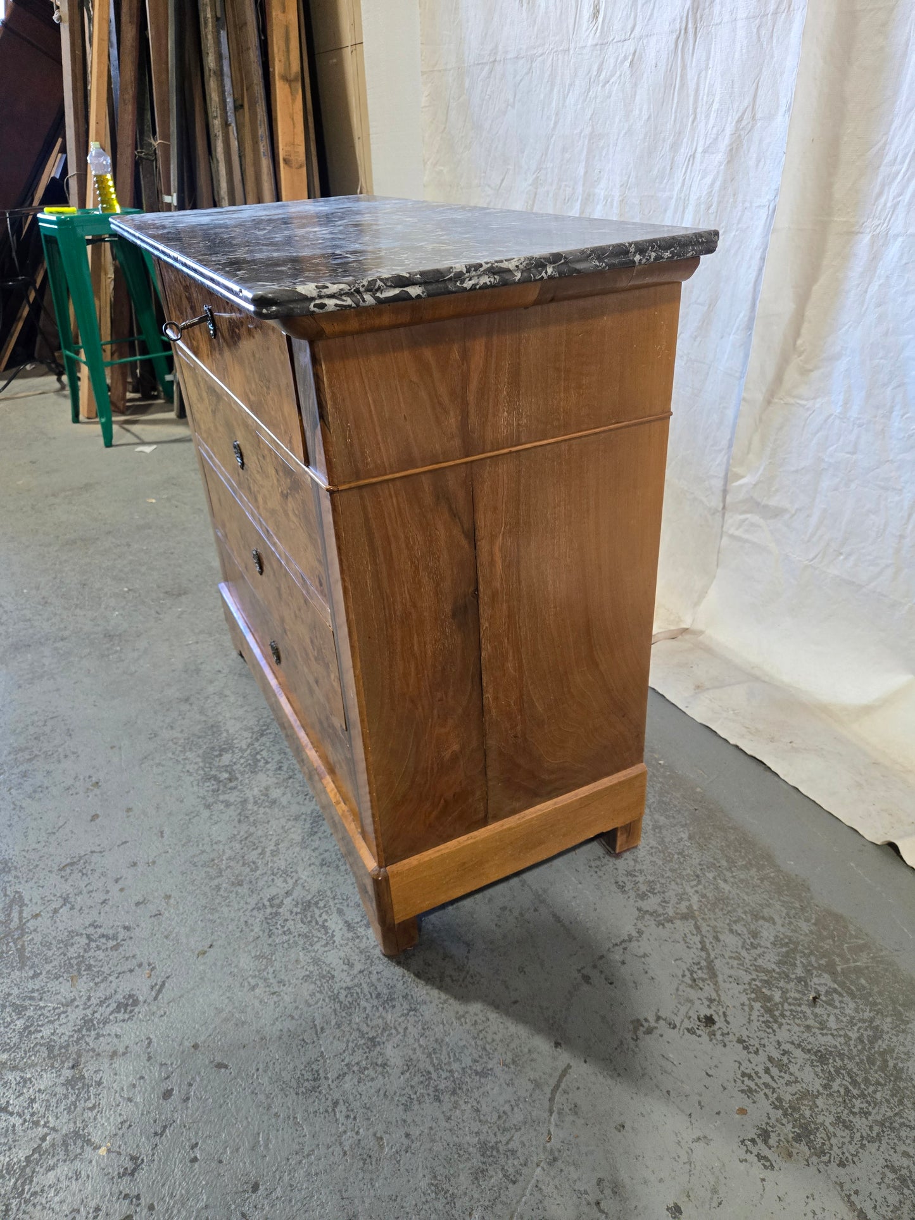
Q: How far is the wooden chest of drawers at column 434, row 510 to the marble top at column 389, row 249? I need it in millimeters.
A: Roughly 375 mm
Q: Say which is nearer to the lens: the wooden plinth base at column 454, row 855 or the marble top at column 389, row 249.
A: The marble top
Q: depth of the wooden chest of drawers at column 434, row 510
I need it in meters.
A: Roughly 1.44 m
